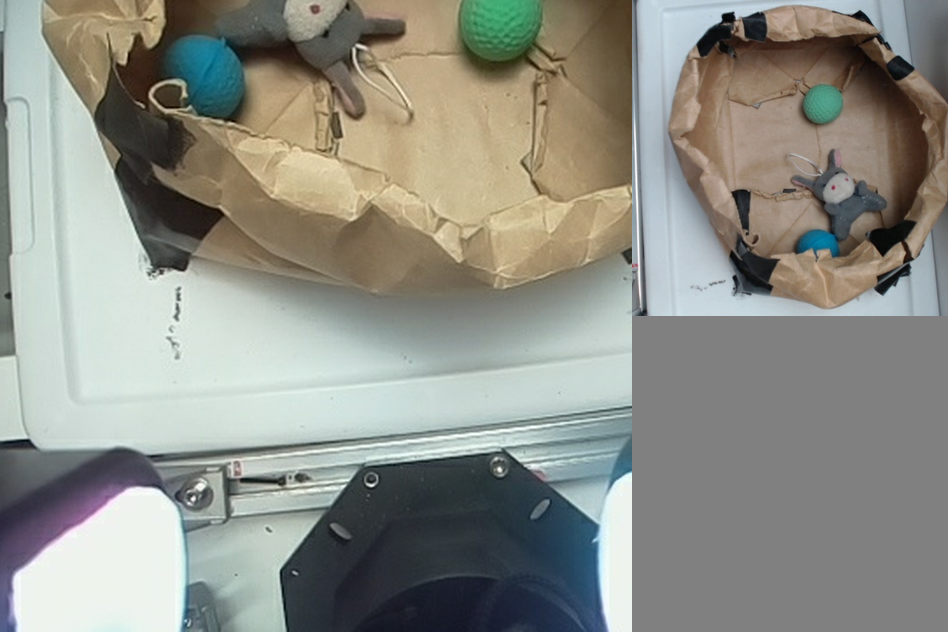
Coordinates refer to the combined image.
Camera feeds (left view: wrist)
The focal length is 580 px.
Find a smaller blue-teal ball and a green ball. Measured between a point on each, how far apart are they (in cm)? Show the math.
Smaller blue-teal ball: pixel (203, 72), depth ≈ 26.5 cm
Green ball: pixel (503, 18), depth ≈ 26.9 cm
Difference across the image ≈ 14.3 cm
Depth difference = 26.9 - 26.5 = 0.4 cm
Straight-line distance = sqrt(difference across the image^2 + depth difference^2) = sqrt(14.3^2 + 0.4^2) = 14.3 cm
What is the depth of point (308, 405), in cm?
27.6
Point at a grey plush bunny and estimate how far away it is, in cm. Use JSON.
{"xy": [298, 9], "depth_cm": 26.1}
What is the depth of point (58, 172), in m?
0.29
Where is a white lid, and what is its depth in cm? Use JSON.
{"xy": [366, 359], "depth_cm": 27.8}
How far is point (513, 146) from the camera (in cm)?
28.8
